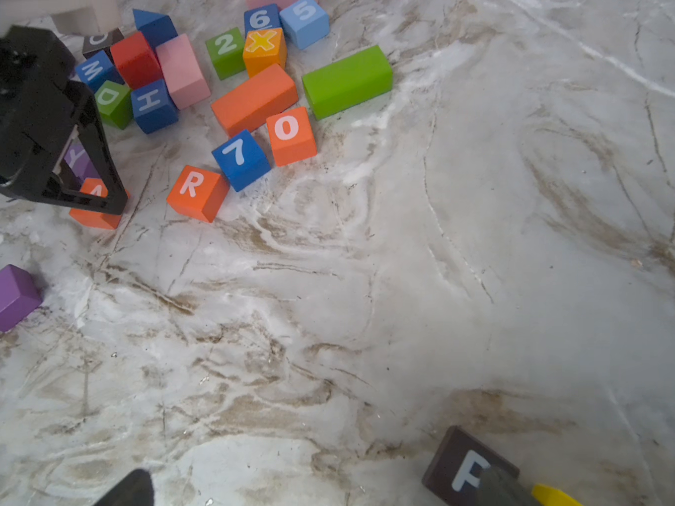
Q: Does the orange brick near x=289, y=127 stay within the width that fits between gripper fingers opened to 1 cm? Return a boolean.
A: false
Q: In the photo, is the pink brick near x=186, y=83 further right or further left than the orange brick near x=289, y=127?
A: left
Q: Which side of the pink brick near x=186, y=83 is the green brick near x=355, y=79 on in the image, left or right?
A: right
Q: Would the gripper, opening to 7 cm, be wide enough for the green brick near x=355, y=79? Return a boolean.
A: true
